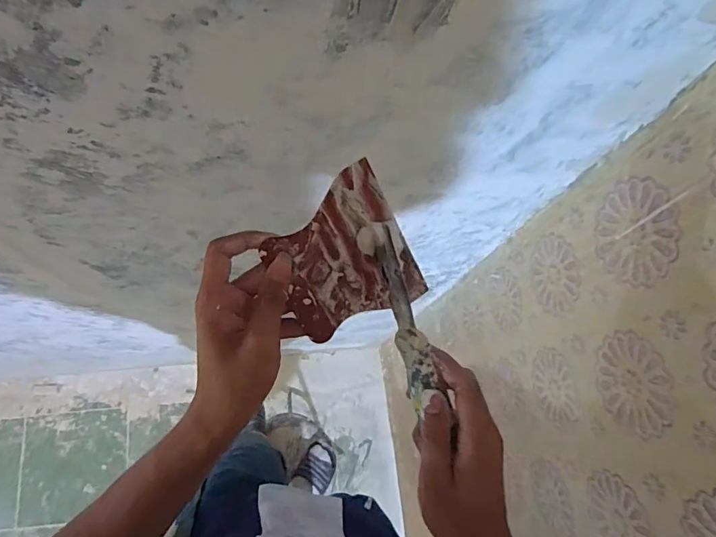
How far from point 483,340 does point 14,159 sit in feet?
2.57

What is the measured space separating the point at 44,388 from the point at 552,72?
219.9 centimetres

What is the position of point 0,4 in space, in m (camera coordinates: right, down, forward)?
(-0.191, -0.141, 0.236)

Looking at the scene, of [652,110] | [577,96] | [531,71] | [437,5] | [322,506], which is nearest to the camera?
[437,5]

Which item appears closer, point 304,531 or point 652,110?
point 652,110

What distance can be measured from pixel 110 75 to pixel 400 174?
28.5 cm

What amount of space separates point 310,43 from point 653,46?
9.59 inches

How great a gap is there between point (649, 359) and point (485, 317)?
407 mm

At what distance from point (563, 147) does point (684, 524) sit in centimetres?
36.7

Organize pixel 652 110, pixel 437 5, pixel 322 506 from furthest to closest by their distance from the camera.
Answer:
pixel 322 506 > pixel 652 110 > pixel 437 5

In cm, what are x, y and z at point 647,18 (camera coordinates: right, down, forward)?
(18.6, -16.2, 32.3)

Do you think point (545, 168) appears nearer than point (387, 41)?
No

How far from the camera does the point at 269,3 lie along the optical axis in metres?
0.26

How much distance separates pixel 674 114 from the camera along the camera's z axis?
0.43m

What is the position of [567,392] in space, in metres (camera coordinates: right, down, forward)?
(0.267, 0.160, 0.631)

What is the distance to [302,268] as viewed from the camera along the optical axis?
0.35 meters

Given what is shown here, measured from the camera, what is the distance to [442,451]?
0.35 meters

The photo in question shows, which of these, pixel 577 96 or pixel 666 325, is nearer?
pixel 577 96

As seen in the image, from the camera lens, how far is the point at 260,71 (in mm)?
315

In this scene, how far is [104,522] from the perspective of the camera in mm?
328

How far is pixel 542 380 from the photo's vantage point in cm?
69.0

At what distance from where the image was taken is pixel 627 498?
0.53 m

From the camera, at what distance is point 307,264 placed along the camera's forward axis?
35.3 centimetres
